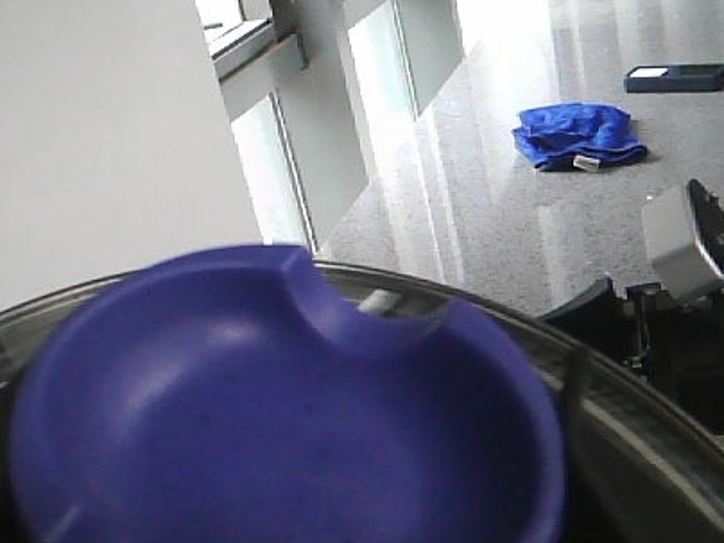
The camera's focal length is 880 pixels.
Question: what depth is point x=647, y=330 at
Report lengths in cm. Roughly is fine. Just the number.
Answer: 47

Question: Compare point x=162, y=522 with point x=95, y=146: which one is closer to the camera?
Answer: point x=162, y=522

Question: Please tell me the depth of point x=653, y=457 as seen from the camera. Report lengths in cm. Roughly is fine. Just the number.
Answer: 17

Question: camera to point x=603, y=466 distance pls
Report lengths in cm. Roughly is fine. Just the number.
Answer: 9

Question: is point x=314, y=362 behind point x=8, y=15 depth-wise
Write 1 for yes and 0 for no.
Answer: 0

Question: dist point x=95, y=146 to point x=647, y=330 (cm)? Roughly is fine. Just the number.
Answer: 37

